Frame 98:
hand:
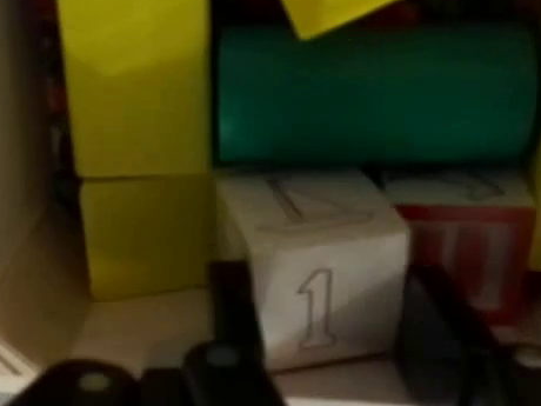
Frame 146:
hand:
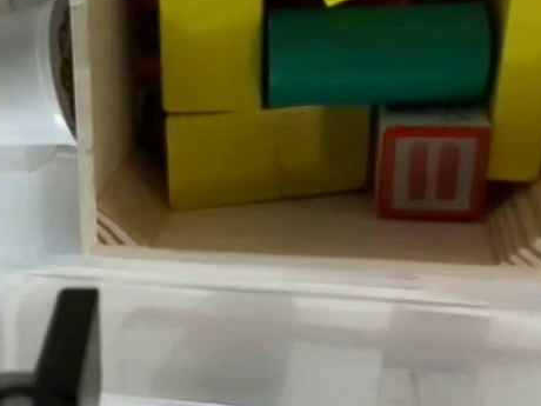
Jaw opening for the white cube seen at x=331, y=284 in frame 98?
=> 31 millimeters
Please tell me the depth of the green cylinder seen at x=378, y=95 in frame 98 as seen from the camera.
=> 167 millimeters
